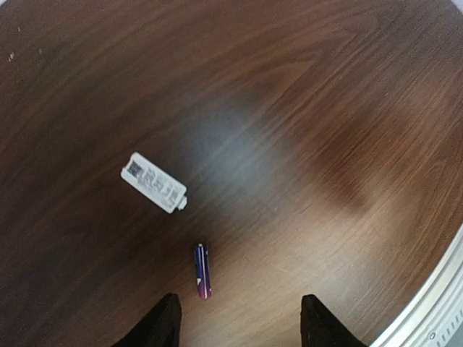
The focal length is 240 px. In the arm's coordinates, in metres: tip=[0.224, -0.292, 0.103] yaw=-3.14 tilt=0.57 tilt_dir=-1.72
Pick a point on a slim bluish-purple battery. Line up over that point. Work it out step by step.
Slim bluish-purple battery: pixel (201, 256)
Where the gripper would land: (228, 262)
Error right in the image ~ -0.021 m
Error up in the image ~ 0.007 m
Image right, in the arm's axes = (cos(yaw), sin(yaw)) = (cos(-3.14), sin(-3.14)) = (-1.000, -0.002)
Image up, in the arm's axes = (-sin(yaw), cos(yaw)) = (0.002, -1.000)
Move = error right * image right + error up * image up = -0.021 * (-1.000, -0.002) + 0.007 * (0.002, -1.000) = (0.021, -0.007) m
Target = tip + move = (0.224, -0.292) + (0.021, -0.007) = (0.245, -0.299) m
Length of the move = sqrt(0.021**2 + (-0.007)**2) = 0.022 m
Lined up to begin with (within 0.02 m)? 0.022 >= 0.02, so no
